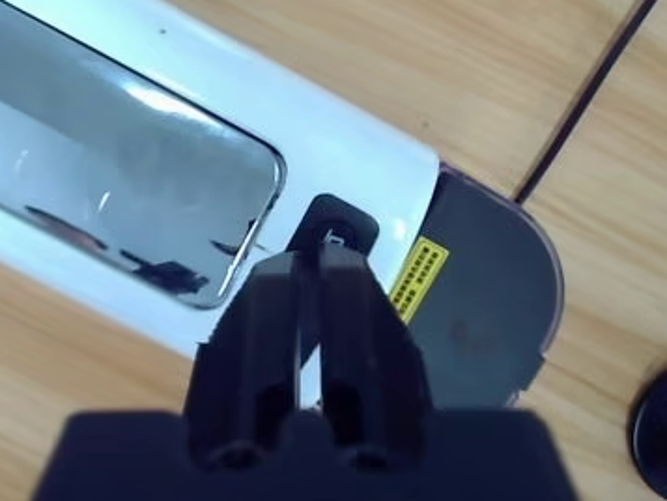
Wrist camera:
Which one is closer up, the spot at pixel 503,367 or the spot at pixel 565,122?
the spot at pixel 503,367
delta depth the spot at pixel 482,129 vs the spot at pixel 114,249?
~21.5 centimeters
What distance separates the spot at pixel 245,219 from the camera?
~14.9 centimeters
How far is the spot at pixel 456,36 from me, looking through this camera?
~36.2 centimeters
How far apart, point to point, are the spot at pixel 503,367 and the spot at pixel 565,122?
~21.8 centimeters
